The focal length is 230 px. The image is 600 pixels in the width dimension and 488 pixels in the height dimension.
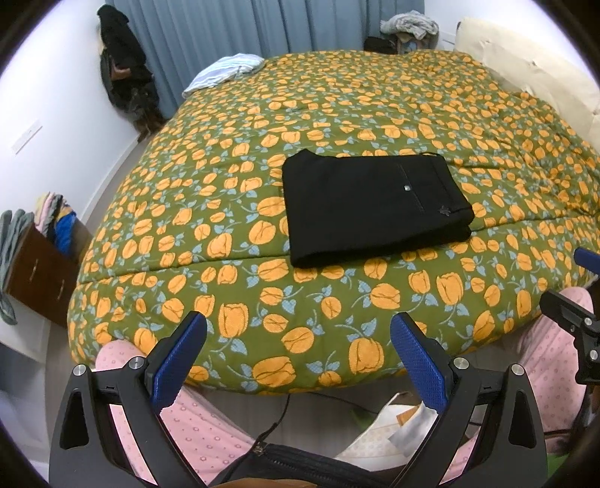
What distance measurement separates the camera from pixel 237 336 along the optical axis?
283 millimetres

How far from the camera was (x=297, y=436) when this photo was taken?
56.7cm

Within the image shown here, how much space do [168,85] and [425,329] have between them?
2.92 meters

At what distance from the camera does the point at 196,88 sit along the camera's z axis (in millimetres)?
1047

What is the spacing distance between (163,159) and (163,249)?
0.40 m

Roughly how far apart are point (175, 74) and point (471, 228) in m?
2.80

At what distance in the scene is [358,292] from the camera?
0.30m

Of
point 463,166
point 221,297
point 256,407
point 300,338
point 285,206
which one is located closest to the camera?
point 300,338

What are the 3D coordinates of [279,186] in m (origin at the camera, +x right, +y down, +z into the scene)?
(-0.035, -0.120, 0.443)

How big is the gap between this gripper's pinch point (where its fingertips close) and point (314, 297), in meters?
0.18

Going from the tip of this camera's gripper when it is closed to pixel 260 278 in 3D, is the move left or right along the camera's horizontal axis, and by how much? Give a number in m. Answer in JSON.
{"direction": "left", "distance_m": 0.053}

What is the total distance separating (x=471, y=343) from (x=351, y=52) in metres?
1.75

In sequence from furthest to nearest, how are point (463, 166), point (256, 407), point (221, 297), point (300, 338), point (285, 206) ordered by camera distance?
point (256, 407) → point (463, 166) → point (285, 206) → point (221, 297) → point (300, 338)

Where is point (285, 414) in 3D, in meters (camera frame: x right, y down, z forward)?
(-0.037, 0.544, 0.616)

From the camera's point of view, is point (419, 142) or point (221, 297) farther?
point (419, 142)

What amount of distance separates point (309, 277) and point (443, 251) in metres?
0.22

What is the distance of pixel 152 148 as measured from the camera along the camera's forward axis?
714 mm

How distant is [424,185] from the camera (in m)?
0.37

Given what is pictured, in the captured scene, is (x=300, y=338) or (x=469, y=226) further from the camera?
(x=469, y=226)

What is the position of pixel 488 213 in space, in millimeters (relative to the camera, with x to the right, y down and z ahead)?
(387, -69, 346)

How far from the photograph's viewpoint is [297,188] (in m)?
0.41

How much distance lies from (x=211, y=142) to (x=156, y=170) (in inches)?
7.52

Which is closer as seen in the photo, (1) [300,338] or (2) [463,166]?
(1) [300,338]

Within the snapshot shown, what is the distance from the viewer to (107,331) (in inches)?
10.94

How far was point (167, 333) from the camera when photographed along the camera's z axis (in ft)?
0.94

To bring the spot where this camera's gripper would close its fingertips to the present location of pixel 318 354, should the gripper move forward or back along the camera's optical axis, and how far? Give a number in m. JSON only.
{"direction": "forward", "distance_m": 0.138}

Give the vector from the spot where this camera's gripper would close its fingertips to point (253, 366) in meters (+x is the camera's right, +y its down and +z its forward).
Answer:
(-0.056, 0.117, 0.137)
